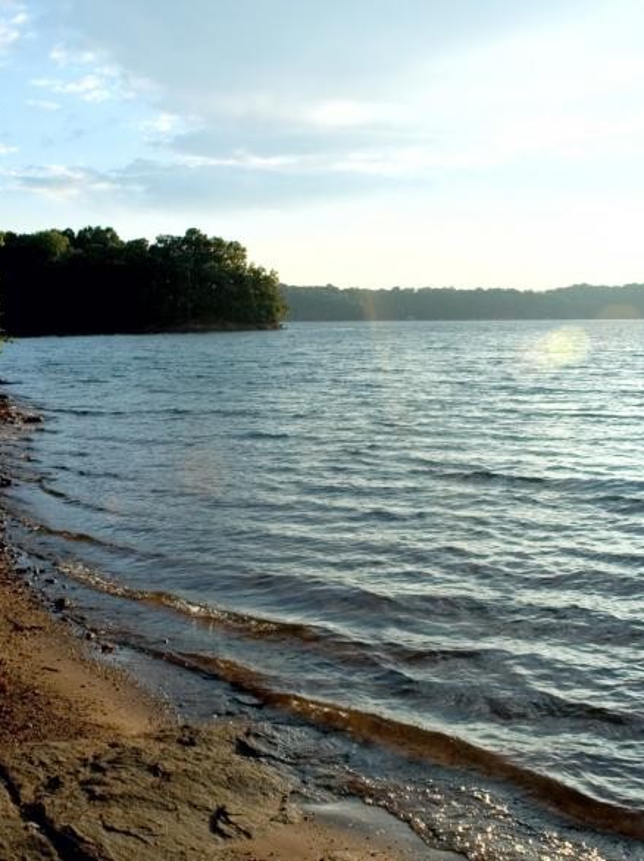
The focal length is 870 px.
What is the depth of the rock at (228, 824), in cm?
512.1
